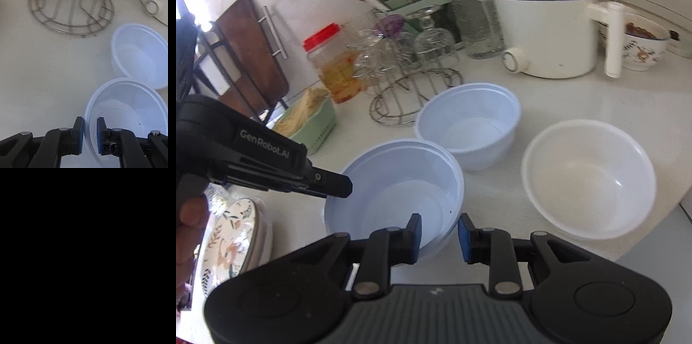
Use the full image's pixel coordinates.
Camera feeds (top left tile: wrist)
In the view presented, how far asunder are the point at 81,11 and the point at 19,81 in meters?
0.175

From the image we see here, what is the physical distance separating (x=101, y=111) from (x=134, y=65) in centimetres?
13.4

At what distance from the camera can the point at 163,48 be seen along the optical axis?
0.924 feet

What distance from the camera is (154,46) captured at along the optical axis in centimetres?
29.3

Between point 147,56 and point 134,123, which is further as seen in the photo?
point 147,56

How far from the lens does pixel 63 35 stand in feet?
0.937

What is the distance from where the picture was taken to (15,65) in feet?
0.811

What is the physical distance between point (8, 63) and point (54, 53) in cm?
7.3

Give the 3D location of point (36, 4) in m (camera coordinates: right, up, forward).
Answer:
(-0.091, 0.148, 0.297)

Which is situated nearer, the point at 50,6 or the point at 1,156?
the point at 1,156

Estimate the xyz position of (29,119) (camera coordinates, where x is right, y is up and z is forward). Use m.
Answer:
(-0.072, -0.048, 0.224)

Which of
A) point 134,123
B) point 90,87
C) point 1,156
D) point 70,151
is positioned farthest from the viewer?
point 90,87

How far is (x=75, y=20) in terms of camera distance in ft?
0.993

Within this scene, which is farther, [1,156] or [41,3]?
[41,3]

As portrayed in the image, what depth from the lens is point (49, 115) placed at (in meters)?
0.233

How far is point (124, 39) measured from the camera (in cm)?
28.8

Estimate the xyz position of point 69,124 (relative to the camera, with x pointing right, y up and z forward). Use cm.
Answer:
(-2.0, -5.5, 23.5)

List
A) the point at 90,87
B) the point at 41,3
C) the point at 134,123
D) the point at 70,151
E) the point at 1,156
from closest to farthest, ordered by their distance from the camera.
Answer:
the point at 1,156
the point at 70,151
the point at 134,123
the point at 90,87
the point at 41,3

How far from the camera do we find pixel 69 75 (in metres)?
0.261

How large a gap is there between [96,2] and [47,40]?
0.454ft

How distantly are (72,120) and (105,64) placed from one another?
0.108 meters

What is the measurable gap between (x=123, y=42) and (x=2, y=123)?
0.229 m

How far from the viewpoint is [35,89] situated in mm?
242
